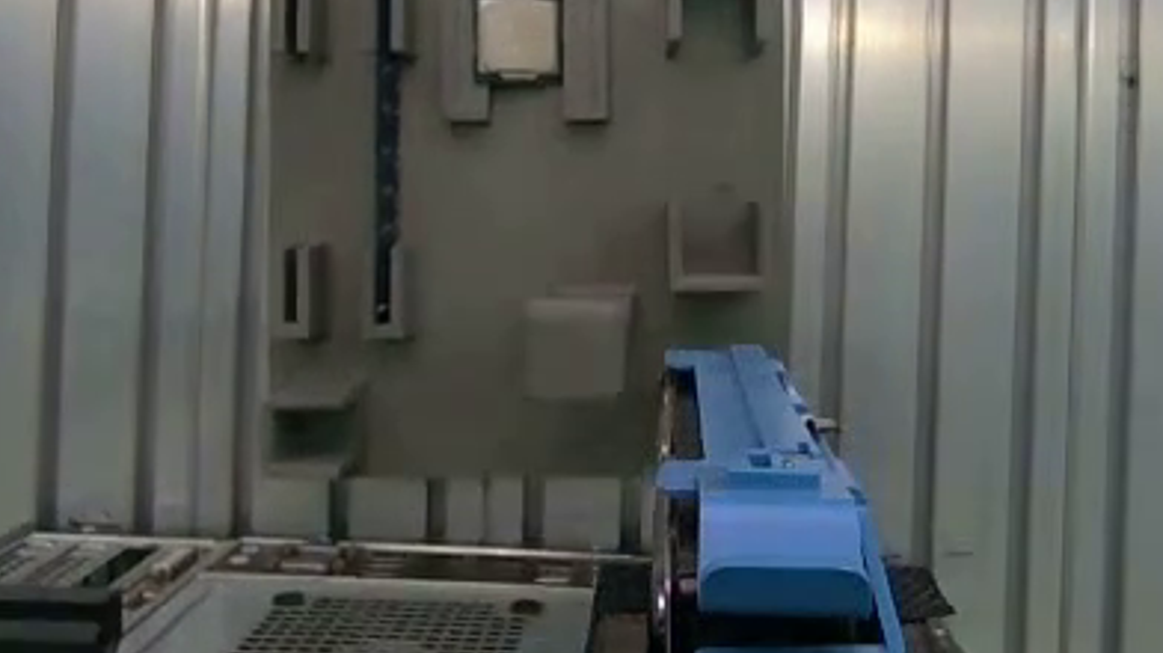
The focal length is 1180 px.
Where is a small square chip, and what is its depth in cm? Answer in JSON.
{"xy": [523, 34], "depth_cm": 46.9}
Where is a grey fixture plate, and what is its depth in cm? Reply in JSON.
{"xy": [452, 274], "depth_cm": 47.4}
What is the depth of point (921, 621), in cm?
13.9
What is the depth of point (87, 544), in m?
0.46
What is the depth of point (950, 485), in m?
0.48
